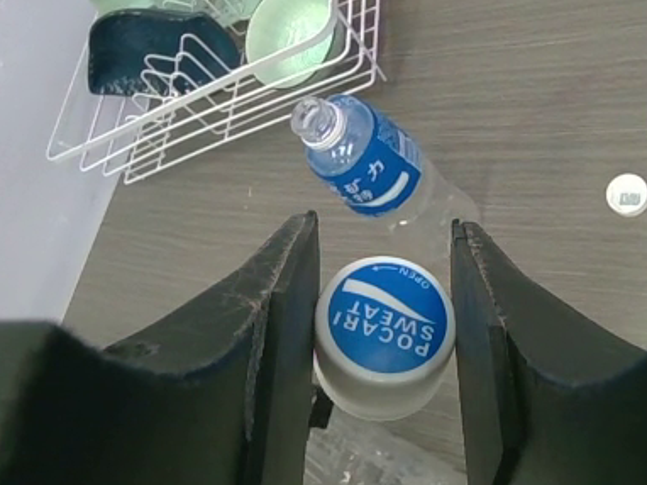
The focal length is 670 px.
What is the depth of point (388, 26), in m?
0.714
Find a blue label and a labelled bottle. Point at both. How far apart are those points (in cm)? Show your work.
Blue label: at (388, 312), depth ~ 13.0 cm
Labelled bottle: at (358, 151), depth ~ 42.5 cm
Offset in the image plane ~ 4.1 cm
Depth offset = 42.5 - 13.0 = 29.5 cm
Total distance = sqrt(offset in the image plane**2 + depth offset**2) = sqrt(4.1**2 + 29.5**2) = 29.8 cm
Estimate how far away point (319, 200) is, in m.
0.660
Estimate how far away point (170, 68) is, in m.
0.779
